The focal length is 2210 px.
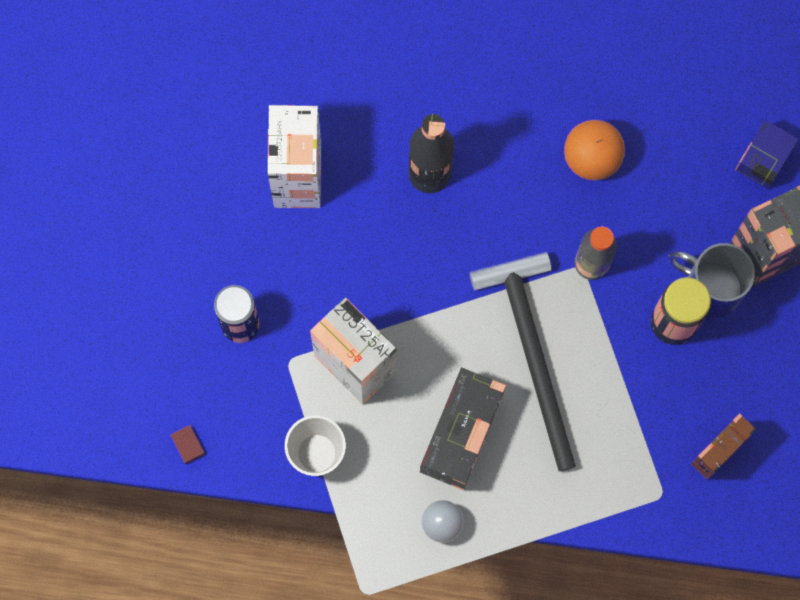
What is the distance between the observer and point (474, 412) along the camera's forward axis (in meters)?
2.960

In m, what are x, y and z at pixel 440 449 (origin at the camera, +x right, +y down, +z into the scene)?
(0.054, 0.199, 2.949)

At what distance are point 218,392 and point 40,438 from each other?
250mm

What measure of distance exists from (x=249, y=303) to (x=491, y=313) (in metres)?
0.353

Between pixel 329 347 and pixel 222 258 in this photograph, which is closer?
pixel 329 347

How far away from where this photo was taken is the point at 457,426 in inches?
116.39

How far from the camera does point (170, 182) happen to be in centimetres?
310.2

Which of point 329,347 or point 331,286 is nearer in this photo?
point 329,347

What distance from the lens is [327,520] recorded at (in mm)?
3601

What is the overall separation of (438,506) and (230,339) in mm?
370

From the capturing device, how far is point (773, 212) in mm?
2899

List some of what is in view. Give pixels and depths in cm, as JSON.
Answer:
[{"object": "box", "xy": [766, 154], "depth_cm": 307.1}, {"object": "bottle", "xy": [595, 253], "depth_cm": 295.8}]

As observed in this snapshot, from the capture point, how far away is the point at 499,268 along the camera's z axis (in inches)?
120.11

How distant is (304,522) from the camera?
3600 mm

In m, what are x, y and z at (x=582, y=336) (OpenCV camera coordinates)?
(0.252, 0.050, 3.057)

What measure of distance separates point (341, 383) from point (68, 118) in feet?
1.779

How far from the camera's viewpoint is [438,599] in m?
3.574
